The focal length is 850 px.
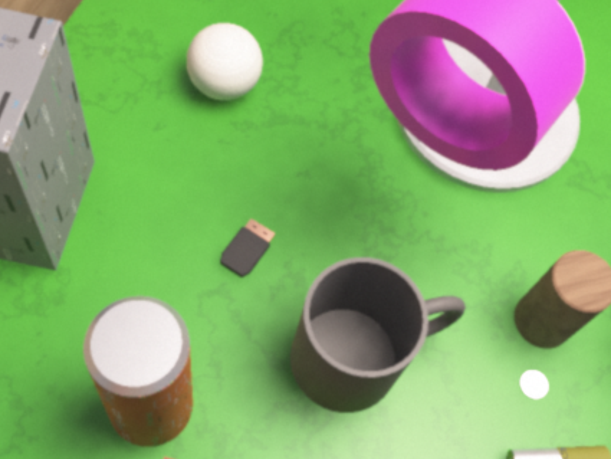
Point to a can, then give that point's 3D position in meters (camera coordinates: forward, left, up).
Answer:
[141, 369], at (0.422, 0.081, -0.069)

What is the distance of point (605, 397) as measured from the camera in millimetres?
583

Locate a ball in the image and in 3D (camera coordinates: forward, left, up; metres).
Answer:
(224,61), at (0.607, 0.058, 0.121)

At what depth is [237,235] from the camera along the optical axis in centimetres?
59.7

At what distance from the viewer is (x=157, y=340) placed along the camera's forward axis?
429mm

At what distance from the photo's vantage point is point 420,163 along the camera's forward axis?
64.8 cm

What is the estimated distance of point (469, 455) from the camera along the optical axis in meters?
0.56
